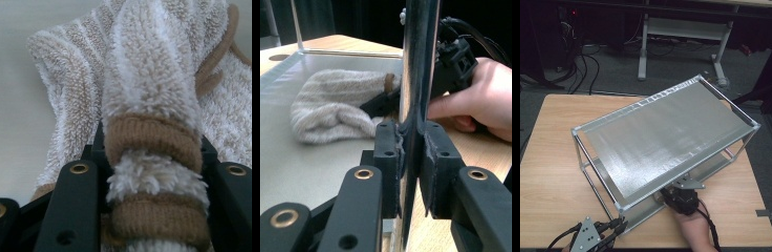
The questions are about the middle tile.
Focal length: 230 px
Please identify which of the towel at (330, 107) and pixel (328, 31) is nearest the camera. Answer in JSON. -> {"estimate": "towel at (330, 107)"}
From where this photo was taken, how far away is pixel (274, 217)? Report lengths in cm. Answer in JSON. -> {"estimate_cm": 5.5}
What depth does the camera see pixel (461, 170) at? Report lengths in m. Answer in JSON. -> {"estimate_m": 0.073}
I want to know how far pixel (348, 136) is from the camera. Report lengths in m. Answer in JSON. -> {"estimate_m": 0.275}
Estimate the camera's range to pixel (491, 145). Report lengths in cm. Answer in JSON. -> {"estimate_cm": 27.5}
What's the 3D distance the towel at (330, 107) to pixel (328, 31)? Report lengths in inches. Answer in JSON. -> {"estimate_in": 91.7}
